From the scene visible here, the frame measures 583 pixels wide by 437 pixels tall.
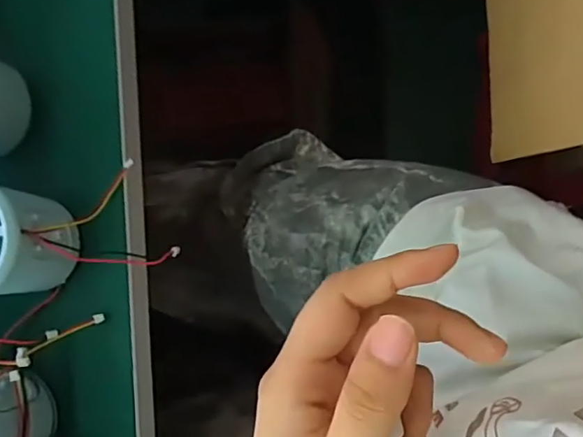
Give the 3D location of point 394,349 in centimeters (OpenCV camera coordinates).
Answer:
(3.2, 4.0, 16.0)

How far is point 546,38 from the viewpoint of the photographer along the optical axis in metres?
0.38

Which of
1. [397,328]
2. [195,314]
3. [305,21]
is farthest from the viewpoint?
[305,21]

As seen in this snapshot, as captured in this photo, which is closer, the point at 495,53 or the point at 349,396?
the point at 349,396

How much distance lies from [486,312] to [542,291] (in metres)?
0.04

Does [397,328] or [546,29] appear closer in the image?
[397,328]

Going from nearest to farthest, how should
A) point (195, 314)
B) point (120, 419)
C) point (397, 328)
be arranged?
point (397, 328) → point (120, 419) → point (195, 314)

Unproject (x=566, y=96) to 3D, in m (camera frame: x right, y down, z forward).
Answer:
(0.190, -0.083, 0.365)

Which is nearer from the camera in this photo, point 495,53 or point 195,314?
point 495,53

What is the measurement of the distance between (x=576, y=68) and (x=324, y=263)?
0.731 ft

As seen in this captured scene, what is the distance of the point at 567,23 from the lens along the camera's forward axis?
36.7 cm

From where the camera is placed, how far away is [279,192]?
0.44 metres

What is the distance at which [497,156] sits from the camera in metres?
0.42

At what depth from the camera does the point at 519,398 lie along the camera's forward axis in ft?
0.80

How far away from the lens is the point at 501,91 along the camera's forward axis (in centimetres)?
41.6

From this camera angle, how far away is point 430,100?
1.03 meters

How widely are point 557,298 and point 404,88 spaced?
2.496ft

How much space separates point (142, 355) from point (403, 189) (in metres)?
0.22

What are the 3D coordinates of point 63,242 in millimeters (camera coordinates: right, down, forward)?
(-110, 13, 284)

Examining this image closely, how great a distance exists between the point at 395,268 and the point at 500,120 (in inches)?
10.99

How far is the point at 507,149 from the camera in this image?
409mm

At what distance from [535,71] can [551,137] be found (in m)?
0.05

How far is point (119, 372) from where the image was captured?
29.8cm
